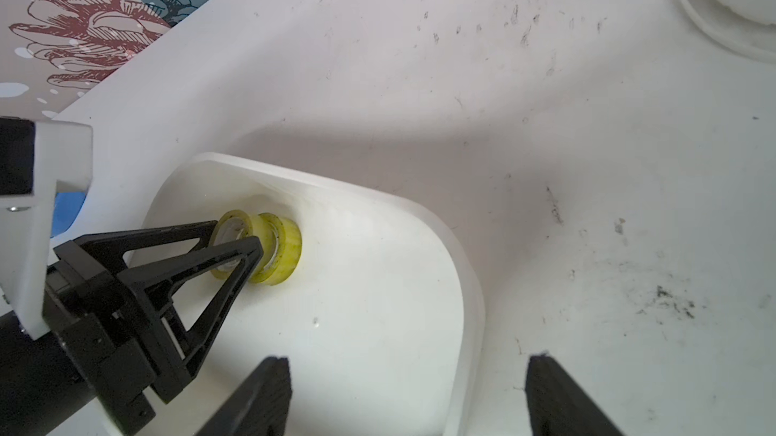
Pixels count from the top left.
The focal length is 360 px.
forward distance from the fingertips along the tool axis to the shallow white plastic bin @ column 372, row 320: 104 millimeters.
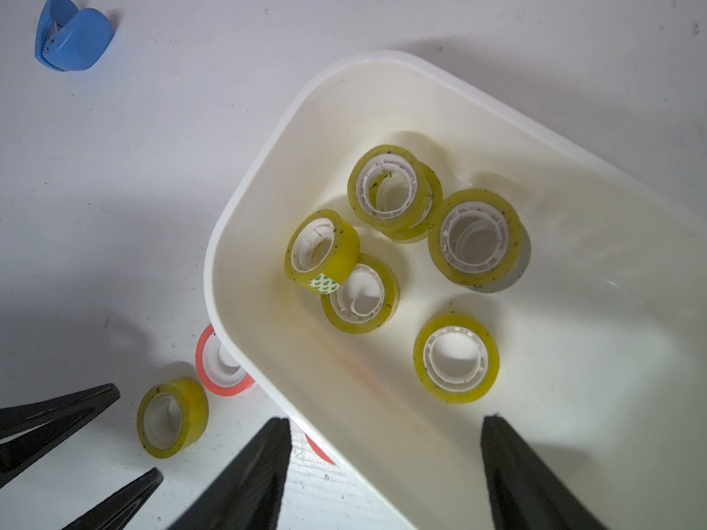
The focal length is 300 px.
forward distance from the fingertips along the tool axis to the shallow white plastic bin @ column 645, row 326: 75 millimeters.
